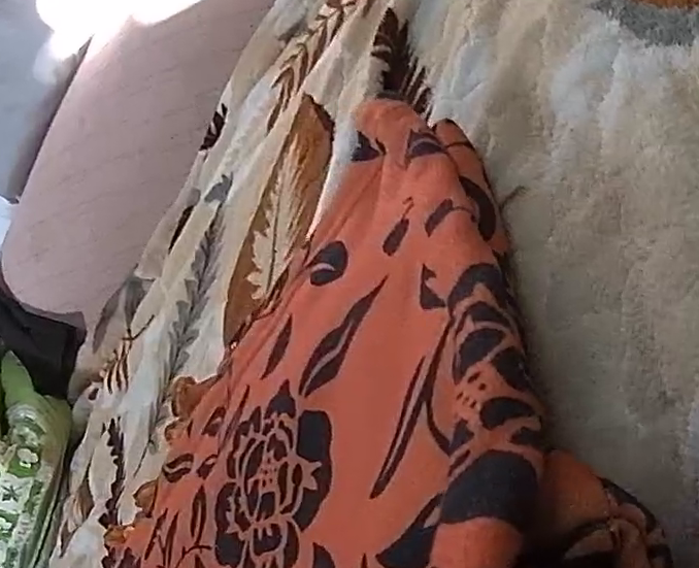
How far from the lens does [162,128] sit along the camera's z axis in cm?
63.1

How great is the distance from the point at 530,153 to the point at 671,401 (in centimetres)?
10.7

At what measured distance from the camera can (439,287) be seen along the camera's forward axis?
15.9 centimetres

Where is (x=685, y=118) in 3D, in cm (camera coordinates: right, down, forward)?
(8.4, -4.9, 14.7)

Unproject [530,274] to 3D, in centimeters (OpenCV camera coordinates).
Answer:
(5.1, -0.4, 17.8)

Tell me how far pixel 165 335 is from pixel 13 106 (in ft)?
1.46

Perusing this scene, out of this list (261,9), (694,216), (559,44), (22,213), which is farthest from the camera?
(22,213)

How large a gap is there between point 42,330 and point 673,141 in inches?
28.16

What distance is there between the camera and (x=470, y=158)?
0.676 feet

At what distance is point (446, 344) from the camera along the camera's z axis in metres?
0.14

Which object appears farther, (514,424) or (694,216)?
(694,216)

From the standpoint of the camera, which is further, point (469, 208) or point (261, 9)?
point (261, 9)

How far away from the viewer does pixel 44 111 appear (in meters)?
0.72

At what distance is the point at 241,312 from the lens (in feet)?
1.28

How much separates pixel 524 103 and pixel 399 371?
115mm

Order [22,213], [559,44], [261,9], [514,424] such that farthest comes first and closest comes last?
[22,213]
[261,9]
[559,44]
[514,424]

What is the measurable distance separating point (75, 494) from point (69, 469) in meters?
0.06

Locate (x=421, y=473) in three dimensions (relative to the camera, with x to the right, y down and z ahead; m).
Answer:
(0.016, 0.042, 0.135)

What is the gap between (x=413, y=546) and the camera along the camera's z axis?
0.13m

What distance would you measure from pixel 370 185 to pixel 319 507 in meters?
0.12

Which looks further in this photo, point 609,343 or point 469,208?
point 469,208

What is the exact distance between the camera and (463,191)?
0.18 meters

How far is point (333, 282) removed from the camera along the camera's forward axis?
8.86 inches
